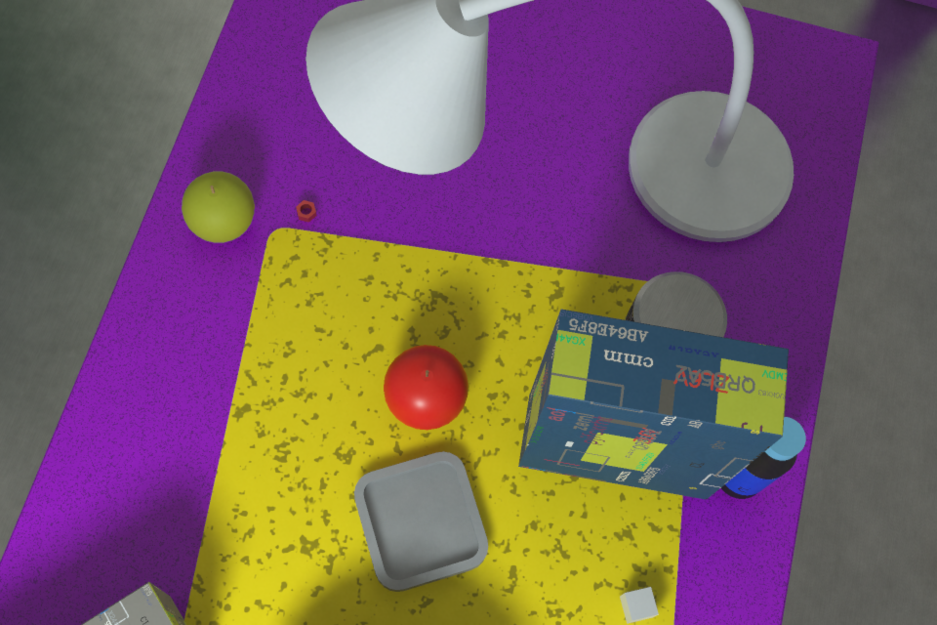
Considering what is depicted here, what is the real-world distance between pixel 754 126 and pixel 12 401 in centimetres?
120.7

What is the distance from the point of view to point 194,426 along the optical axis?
0.96 m

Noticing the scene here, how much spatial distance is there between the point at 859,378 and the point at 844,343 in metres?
0.06

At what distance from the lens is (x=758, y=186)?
1.05 m

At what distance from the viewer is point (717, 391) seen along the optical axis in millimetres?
780

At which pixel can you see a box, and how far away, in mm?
(652,405), 773 mm

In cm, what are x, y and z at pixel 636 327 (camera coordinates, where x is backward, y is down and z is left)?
(-79.3, 1.0, -11.5)

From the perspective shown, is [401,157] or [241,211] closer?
[401,157]

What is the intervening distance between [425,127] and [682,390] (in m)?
0.25

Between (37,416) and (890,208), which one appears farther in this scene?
(890,208)

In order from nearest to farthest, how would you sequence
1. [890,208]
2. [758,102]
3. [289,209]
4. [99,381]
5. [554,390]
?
1. [554,390]
2. [99,381]
3. [289,209]
4. [758,102]
5. [890,208]

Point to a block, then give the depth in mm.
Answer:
[638,604], 908 mm

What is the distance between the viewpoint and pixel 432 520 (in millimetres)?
941

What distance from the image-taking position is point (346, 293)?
1.01m

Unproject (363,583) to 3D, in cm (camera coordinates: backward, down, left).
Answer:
(-92.3, 21.5, 8.3)

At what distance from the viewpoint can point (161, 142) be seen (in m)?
1.92

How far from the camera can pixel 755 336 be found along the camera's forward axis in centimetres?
101.9

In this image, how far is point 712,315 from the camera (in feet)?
2.96

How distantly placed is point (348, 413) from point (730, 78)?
1.599 feet
